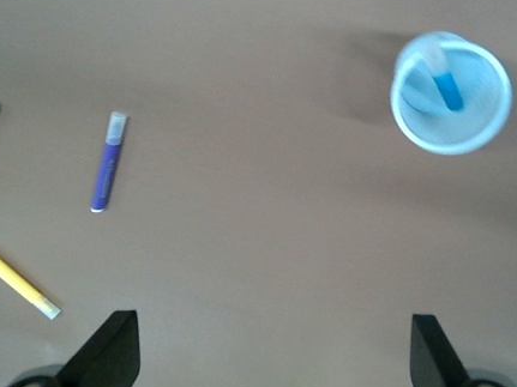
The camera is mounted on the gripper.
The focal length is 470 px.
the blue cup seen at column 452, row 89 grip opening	9.6 centimeters.
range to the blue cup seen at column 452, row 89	39.6 centimeters.
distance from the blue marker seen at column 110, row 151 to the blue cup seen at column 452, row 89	37.4 centimeters.
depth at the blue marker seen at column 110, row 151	52.4 centimeters.
